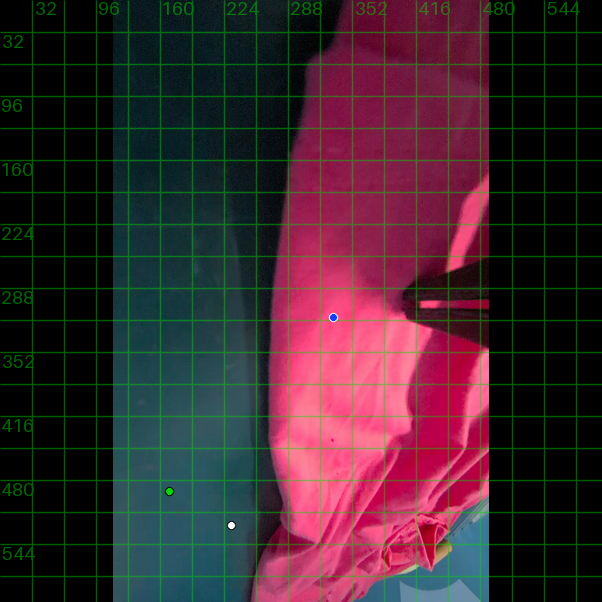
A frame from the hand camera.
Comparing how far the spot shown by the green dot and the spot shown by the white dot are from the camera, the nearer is the spot shown by the green dot.
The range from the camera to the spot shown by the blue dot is 8.4 cm.
